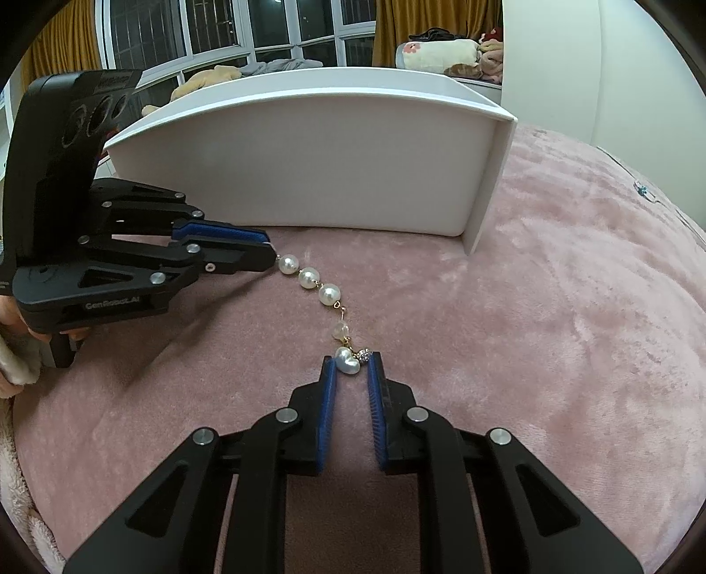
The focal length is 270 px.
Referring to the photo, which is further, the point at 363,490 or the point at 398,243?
the point at 398,243

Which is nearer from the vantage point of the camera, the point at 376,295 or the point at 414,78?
the point at 376,295

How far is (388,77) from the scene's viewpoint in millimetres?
210

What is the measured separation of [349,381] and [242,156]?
140mm

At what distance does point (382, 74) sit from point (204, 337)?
28.0cm

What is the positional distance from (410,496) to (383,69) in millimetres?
328

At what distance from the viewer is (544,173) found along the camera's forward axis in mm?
229

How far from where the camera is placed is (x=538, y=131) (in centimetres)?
35.6

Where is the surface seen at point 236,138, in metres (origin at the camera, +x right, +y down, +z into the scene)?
(-0.067, -0.089, 0.128)

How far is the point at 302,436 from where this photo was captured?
7.4cm

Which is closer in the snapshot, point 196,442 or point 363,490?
point 196,442

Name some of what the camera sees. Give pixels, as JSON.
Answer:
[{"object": "chain", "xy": [318, 285]}]

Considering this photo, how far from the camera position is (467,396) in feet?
0.343

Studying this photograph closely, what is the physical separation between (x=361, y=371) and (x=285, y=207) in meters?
0.120

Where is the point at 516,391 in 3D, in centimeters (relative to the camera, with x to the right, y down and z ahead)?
(7.4, 4.5, 10.1)

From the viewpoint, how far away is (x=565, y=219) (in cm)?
18.1

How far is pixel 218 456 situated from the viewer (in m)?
0.062

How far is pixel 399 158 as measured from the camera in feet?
0.447
